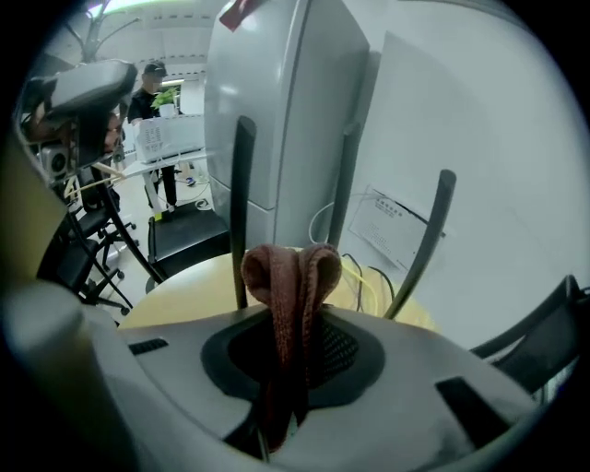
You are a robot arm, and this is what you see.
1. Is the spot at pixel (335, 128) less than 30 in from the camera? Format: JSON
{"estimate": true}
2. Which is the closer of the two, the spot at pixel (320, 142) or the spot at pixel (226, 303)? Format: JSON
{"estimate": "spot at pixel (226, 303)"}
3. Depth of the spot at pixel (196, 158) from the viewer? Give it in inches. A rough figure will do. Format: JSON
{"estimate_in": 26}
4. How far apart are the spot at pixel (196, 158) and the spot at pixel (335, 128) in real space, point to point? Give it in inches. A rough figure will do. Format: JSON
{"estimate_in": 30}
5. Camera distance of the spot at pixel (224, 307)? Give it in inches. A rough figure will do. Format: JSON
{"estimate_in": 7}
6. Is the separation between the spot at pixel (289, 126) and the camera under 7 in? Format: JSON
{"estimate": false}
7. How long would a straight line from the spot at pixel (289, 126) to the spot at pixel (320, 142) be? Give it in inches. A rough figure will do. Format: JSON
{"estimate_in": 8}
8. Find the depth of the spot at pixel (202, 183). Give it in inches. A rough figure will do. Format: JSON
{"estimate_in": 82}
